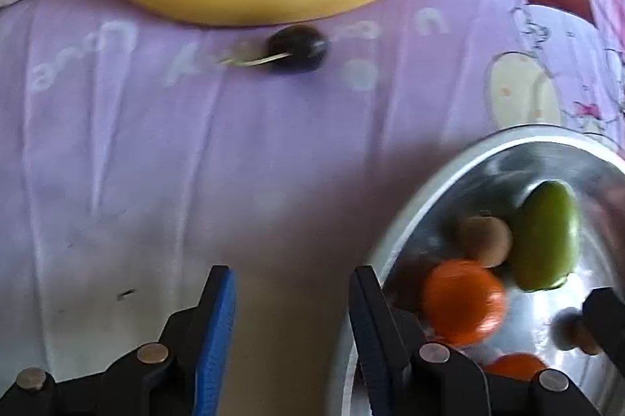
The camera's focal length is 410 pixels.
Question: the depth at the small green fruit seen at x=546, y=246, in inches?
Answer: 6.0 inches

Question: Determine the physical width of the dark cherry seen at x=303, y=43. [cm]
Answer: 2.8 centimeters

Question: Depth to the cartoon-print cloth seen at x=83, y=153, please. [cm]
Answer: 15.7 centimeters

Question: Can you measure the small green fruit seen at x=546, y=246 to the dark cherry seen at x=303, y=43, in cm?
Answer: 13.9 centimeters

